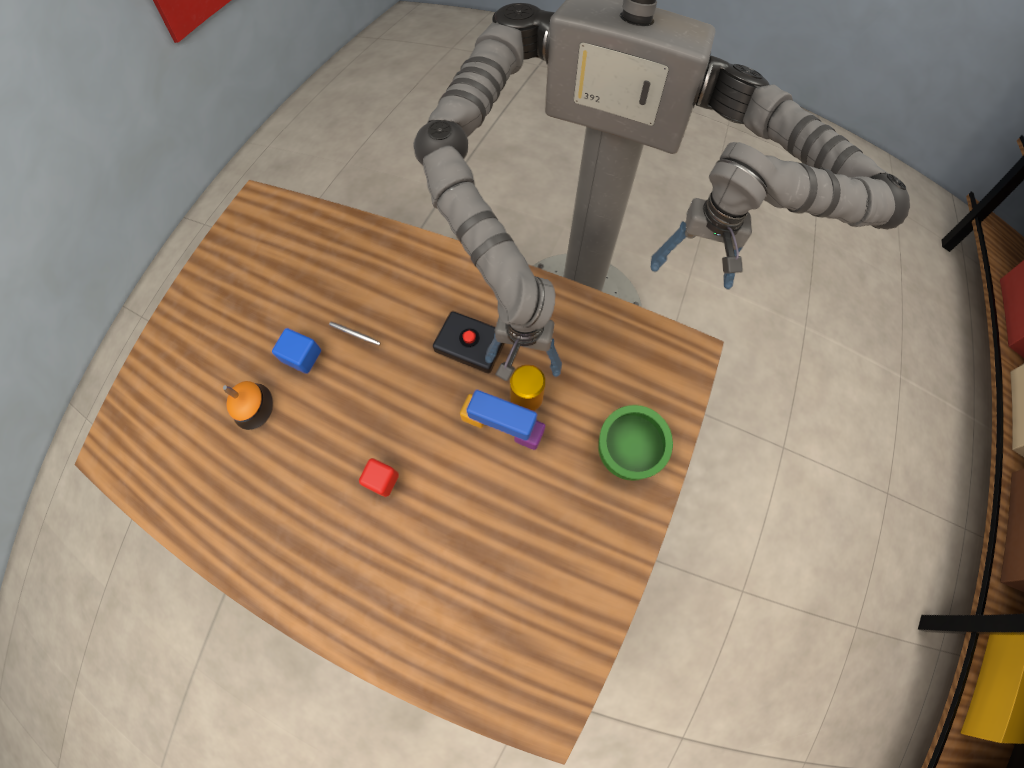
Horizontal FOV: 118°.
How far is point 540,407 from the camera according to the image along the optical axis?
1.049 m

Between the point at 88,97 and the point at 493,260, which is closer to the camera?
the point at 493,260

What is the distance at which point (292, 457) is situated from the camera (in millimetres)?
1010

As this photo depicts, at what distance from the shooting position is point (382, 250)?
1.194m

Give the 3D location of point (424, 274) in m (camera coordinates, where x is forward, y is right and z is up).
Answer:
(1.167, -0.211, 0.264)

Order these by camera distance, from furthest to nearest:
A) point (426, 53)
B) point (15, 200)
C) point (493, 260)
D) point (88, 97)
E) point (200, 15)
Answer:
point (426, 53), point (200, 15), point (88, 97), point (15, 200), point (493, 260)

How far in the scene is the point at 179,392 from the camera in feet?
3.491

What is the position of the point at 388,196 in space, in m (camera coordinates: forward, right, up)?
(2.240, -0.597, 0.907)

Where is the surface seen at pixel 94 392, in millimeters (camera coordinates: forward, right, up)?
(1895, -2111, -43)

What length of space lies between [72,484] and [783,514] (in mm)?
3215

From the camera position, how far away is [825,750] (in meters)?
1.341

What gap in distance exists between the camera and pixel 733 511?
1.716 meters

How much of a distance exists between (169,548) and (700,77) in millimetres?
1519

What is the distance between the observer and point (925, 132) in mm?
2162

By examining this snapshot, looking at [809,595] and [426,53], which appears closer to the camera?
[809,595]

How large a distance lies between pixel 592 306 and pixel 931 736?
252.3 centimetres

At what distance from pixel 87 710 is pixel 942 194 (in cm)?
584.0

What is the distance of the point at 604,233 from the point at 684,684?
5.136 feet

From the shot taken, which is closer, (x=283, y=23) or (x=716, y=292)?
(x=716, y=292)

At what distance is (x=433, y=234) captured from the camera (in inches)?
47.60

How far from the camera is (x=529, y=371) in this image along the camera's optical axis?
0.970 meters

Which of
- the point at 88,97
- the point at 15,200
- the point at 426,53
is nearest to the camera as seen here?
the point at 15,200

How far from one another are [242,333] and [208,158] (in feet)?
6.226
